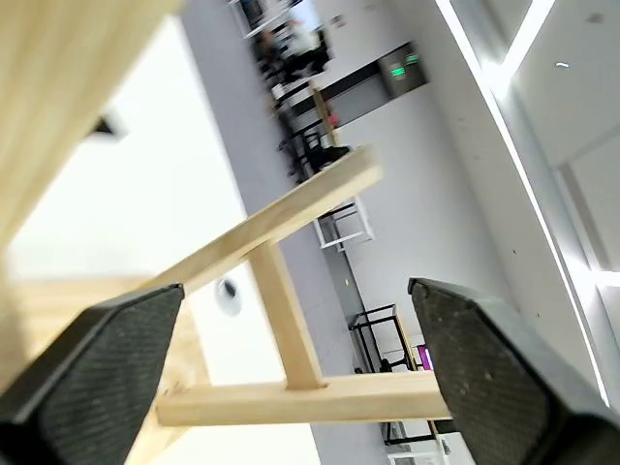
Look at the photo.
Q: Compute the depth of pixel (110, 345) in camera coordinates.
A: Around 6.4 cm.
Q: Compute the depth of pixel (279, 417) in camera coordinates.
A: Around 17.7 cm.
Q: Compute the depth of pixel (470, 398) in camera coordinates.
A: Around 6.7 cm.
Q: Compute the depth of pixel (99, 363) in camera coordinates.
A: Around 6.1 cm.
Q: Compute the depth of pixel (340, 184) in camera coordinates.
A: Around 14.2 cm.
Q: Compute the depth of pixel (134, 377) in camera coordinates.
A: Around 7.2 cm.
